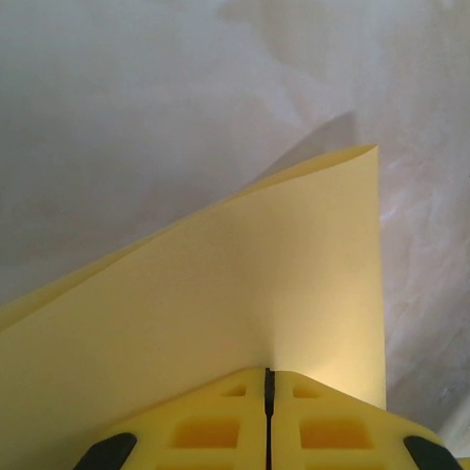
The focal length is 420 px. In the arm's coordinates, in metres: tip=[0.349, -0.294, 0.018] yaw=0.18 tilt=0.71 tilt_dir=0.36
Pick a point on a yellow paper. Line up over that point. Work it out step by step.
Yellow paper: pixel (266, 278)
Where the gripper would land: (264, 387)
Gap right in the image ≈ -0.002 m
Gap up in the image ≈ 0.028 m
Image right, in the arm's axes = (cos(yaw), sin(yaw)) = (cos(0.18), sin(0.18)) = (0.984, 0.179)
Image up, in the arm's axes = (-sin(yaw), cos(yaw)) = (-0.179, 0.984)
Move = gap right * image right + gap up * image up = -0.002 * (0.984, 0.179) + 0.028 * (-0.179, 0.984) = (-0.007, 0.027) m
Target = tip + move = (0.349, -0.294) + (-0.007, 0.027) = (0.342, -0.267) m
Distance to move = sqrt((-0.007)^2 + 0.027^2) = 0.028 m
Already lined up (within 0.02 m)? 0.028 >= 0.02, so no
